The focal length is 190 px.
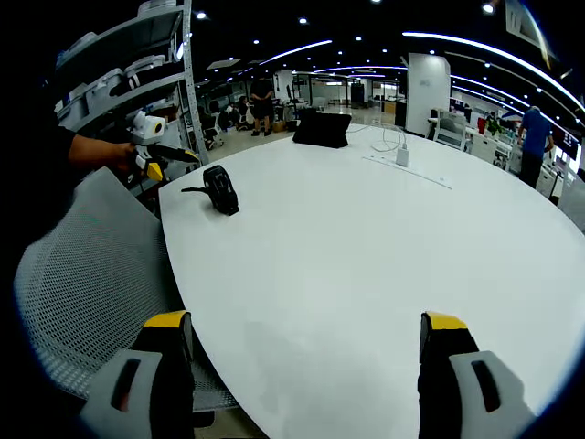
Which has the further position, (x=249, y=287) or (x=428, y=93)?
(x=428, y=93)

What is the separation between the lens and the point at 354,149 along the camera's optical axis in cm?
64.6

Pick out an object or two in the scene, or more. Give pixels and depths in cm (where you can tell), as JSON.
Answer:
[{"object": "mesh chair", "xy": [87, 275]}, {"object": "tape measure", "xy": [220, 189], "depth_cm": 34.9}]

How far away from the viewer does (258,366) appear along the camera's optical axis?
15.2 centimetres

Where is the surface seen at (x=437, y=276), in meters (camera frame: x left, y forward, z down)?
(-0.187, 0.209, 0.071)

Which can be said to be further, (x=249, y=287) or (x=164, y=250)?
(x=164, y=250)

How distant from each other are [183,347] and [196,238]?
11.40 inches

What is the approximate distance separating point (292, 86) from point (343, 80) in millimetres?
1693

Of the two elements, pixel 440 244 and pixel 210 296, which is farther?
pixel 440 244

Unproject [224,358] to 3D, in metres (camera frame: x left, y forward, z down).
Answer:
(0.079, 0.156, 0.140)

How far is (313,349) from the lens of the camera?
16.4 cm

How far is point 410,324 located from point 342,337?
79mm

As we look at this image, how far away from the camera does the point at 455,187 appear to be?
0.393m

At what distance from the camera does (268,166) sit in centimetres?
56.2

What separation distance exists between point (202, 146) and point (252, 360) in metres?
1.209

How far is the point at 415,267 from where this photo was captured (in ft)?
0.748

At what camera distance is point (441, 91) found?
321.5 centimetres

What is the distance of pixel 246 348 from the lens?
0.167m
